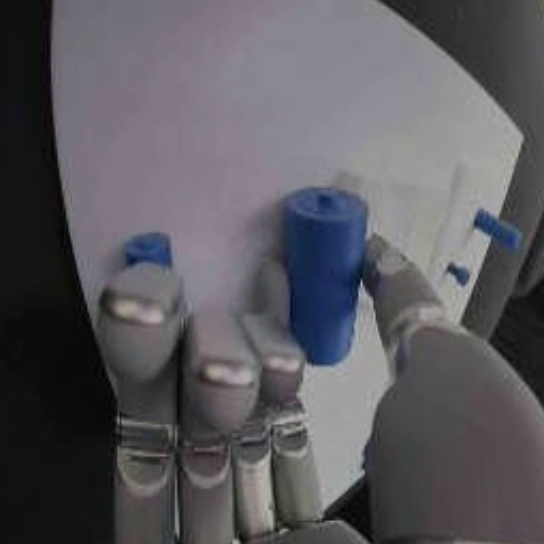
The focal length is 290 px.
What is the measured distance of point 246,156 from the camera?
0.336ft

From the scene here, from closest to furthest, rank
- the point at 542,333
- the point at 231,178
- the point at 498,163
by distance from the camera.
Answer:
the point at 231,178
the point at 498,163
the point at 542,333

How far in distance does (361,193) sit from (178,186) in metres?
0.09

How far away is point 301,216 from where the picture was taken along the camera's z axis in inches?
4.11

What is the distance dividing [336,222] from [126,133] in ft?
0.24

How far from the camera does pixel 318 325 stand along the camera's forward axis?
0.396 ft

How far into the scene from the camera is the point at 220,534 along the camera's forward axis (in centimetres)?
7.4

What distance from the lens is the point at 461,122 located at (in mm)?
158

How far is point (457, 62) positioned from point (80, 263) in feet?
0.69

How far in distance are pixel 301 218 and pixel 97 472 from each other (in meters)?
0.13

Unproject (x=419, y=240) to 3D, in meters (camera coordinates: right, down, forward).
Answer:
(0.098, -0.021, 0.178)

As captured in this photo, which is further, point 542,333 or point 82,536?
point 542,333

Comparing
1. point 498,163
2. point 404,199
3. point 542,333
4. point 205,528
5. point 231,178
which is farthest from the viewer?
point 542,333

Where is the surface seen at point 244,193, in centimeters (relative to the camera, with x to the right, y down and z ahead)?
(-1.0, -2.3, 10.7)

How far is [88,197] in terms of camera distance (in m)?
0.08

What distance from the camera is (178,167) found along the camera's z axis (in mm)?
91

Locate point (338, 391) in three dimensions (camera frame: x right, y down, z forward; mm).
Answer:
(47, 68, 193)

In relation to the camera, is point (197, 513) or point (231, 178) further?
point (231, 178)

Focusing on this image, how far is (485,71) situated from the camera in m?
0.16

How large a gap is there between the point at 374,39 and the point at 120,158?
0.341 feet

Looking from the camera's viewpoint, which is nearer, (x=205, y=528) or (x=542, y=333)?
(x=205, y=528)

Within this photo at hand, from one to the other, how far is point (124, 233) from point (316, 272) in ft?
0.23

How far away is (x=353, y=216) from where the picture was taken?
103 millimetres
